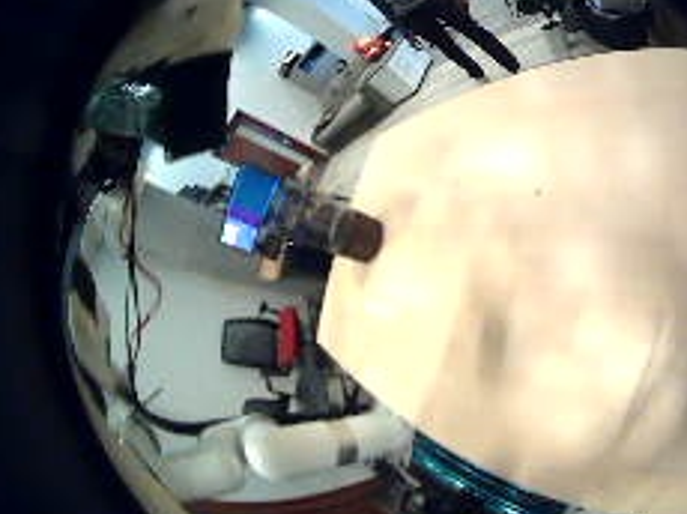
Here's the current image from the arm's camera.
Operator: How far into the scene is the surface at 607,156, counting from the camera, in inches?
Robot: About 5.2 inches
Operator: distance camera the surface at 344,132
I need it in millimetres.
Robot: About 3781 millimetres
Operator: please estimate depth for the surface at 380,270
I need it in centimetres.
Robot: About 53.7 centimetres
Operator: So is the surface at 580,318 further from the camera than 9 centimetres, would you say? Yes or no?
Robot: Yes
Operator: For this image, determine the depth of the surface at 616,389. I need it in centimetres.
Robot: About 8.7 centimetres
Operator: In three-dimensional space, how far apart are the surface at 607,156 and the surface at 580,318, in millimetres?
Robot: About 232 millimetres
